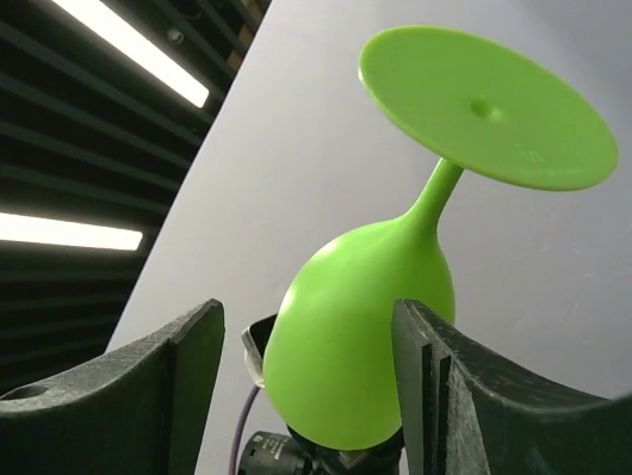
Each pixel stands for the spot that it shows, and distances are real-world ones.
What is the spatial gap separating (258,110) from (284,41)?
0.370 ft

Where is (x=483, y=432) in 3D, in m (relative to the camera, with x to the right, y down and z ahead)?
(0.022, 0.026, 0.061)

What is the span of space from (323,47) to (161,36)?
71.92 inches

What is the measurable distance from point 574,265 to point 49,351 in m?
2.571

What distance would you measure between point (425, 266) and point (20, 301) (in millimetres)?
2411

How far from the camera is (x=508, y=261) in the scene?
2.084 ft

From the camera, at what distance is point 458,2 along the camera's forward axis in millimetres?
669

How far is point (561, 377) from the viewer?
61.1cm

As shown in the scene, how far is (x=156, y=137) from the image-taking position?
2.539 meters

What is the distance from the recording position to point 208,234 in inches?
29.53

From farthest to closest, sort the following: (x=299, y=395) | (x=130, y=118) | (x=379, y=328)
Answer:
(x=130, y=118) > (x=299, y=395) > (x=379, y=328)

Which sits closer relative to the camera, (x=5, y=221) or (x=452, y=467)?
(x=452, y=467)

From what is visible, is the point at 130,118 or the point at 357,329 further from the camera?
the point at 130,118

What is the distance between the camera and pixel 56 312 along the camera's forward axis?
7.795ft

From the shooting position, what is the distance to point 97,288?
2.601 metres

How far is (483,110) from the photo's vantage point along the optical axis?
0.129m

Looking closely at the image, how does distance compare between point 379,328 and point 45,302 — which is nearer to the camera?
point 379,328

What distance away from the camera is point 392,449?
281 millimetres

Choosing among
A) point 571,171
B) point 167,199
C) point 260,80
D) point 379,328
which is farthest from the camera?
point 167,199

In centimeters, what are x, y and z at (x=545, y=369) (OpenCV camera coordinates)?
(31.2, 17.9, 61.6)

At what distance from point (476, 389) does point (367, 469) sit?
0.257 m

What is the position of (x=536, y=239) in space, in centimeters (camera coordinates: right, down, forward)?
(30.0, 0.2, 62.8)

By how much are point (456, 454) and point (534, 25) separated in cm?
71.1
